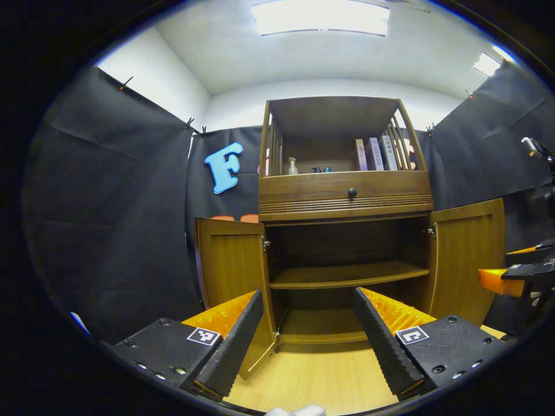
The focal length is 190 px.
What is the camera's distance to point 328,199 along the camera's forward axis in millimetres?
493

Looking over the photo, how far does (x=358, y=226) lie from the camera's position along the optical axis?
0.784m

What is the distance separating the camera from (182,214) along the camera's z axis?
3.164 feet

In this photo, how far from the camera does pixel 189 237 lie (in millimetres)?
996

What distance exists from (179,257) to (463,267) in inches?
46.51

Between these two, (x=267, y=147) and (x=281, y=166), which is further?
(x=281, y=166)

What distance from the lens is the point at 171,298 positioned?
2.448ft

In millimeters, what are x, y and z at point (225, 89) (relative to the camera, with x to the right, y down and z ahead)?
(-655, -1466, 1594)

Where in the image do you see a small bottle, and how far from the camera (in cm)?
(292, 166), 83.2 cm

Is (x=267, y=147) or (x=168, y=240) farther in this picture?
(x=168, y=240)

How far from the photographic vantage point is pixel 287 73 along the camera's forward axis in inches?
55.63

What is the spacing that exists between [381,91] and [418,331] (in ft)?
6.847

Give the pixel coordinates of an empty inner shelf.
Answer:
(346, 275)

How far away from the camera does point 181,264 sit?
34.67 inches

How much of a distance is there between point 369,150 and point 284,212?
51.2cm

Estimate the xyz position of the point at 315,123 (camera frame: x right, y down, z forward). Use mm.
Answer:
(159, -441, 751)

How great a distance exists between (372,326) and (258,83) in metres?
2.185

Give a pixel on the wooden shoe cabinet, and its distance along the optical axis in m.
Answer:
[346,199], 0.481 m

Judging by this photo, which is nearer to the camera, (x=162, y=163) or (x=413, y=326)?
(x=413, y=326)

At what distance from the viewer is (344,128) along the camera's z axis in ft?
2.488
